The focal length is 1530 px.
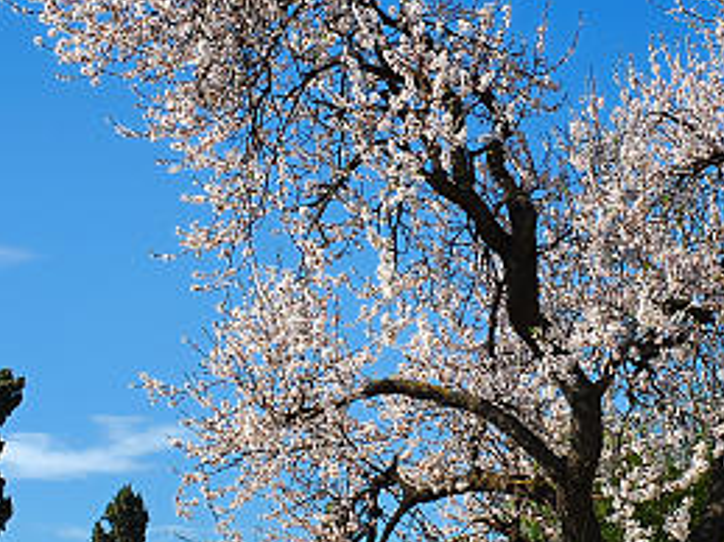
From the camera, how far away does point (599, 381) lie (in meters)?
13.5

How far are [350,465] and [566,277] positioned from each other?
270 cm

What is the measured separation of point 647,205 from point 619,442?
98.1 inches

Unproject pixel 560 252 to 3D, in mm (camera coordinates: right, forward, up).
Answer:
(1884, 14522, 177)

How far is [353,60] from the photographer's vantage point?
45.0 feet

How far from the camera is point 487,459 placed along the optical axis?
15115 millimetres

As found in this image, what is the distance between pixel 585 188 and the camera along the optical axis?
1440cm

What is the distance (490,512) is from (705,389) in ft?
8.38

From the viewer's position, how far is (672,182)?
14.5 meters

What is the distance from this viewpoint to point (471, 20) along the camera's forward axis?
13.7 m

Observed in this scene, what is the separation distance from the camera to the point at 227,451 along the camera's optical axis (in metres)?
14.1

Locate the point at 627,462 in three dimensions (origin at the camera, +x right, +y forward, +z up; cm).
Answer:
(270, 1539, -195)

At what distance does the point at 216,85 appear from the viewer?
1437 centimetres

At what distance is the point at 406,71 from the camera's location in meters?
13.5

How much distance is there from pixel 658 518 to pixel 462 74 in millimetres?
5305

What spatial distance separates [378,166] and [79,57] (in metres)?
3.07

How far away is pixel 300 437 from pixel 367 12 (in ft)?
12.6

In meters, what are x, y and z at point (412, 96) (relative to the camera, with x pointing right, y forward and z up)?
(0.45, 13.49, 1.52)
